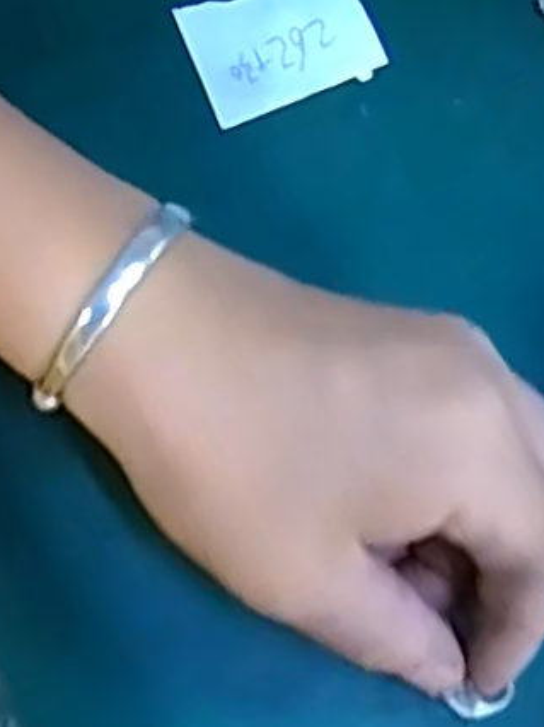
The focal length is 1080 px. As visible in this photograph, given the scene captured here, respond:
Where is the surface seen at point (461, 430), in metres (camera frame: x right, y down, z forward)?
(0.036, 0.012, 0.210)

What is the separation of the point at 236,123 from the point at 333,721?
0.510 feet

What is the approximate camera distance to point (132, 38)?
30.4cm

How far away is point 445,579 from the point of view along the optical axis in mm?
264

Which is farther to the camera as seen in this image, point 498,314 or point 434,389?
point 498,314

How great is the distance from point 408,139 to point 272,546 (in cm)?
13.8

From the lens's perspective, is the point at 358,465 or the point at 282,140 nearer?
the point at 358,465

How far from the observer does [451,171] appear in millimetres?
304

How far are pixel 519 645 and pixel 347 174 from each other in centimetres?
12.9

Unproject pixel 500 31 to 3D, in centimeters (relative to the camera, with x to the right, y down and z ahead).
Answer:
(6.8, -9.8, 31.3)

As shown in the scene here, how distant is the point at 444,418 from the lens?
21.0 cm

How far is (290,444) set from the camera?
0.210 metres

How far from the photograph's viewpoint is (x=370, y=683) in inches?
10.74

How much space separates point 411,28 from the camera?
0.311 m

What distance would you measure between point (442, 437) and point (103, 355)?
6.7cm

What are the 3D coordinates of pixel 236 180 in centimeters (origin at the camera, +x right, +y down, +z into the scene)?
(-1.0, -5.1, 29.7)

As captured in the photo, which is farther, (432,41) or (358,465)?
(432,41)

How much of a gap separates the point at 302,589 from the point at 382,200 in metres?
0.120

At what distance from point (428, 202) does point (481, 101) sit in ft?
0.116

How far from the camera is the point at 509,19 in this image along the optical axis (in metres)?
0.313

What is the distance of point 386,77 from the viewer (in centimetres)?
30.7
